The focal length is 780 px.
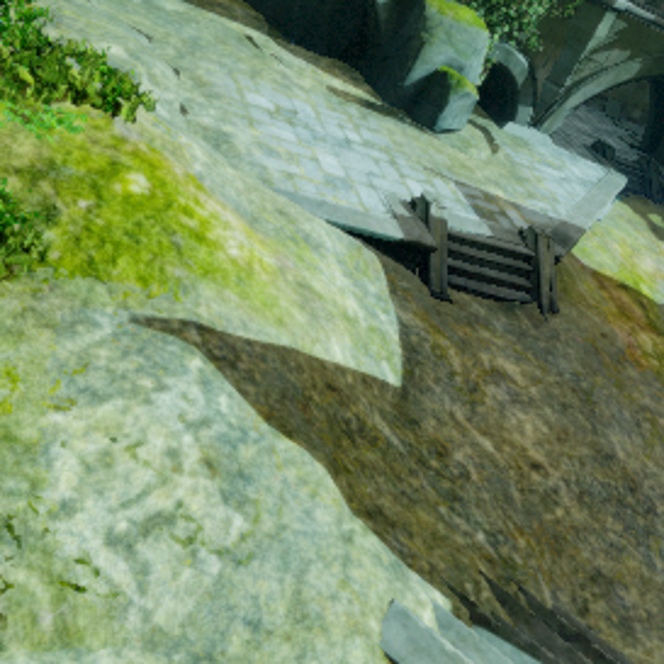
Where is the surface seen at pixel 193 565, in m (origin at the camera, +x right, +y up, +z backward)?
(-1.24, -2.08, -7.20)

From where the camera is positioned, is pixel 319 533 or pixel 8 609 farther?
pixel 319 533

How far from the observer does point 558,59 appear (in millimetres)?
24486

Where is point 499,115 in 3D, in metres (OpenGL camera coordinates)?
(5.72, 7.40, -25.84)

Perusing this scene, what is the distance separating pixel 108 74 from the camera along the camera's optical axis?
12.6 m

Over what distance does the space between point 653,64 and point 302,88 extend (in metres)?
12.9

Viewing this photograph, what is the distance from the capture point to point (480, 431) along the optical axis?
42.8 feet

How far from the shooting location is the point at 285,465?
845 cm

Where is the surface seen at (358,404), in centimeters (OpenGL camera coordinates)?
(39, -99, -1096)

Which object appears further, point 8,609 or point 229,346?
point 229,346

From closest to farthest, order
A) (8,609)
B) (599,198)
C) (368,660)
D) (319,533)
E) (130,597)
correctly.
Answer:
(8,609), (130,597), (368,660), (319,533), (599,198)

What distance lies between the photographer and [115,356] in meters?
8.16

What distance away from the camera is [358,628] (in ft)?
25.0

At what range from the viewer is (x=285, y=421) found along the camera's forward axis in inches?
356

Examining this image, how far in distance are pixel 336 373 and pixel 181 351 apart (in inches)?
117

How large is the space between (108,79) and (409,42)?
40.6 ft

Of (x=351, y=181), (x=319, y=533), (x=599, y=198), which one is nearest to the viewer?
(x=319, y=533)

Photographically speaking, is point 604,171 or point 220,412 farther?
point 604,171

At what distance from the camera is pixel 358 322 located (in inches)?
500

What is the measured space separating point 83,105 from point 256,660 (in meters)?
8.39

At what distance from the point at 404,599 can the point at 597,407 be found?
8277 mm

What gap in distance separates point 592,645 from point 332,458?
413 centimetres

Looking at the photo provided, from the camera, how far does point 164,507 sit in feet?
24.3
